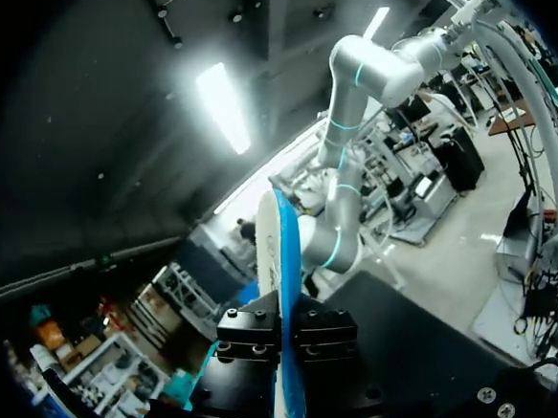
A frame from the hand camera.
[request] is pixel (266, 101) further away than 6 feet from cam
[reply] yes
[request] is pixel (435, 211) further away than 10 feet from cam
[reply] no
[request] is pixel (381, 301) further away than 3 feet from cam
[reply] no
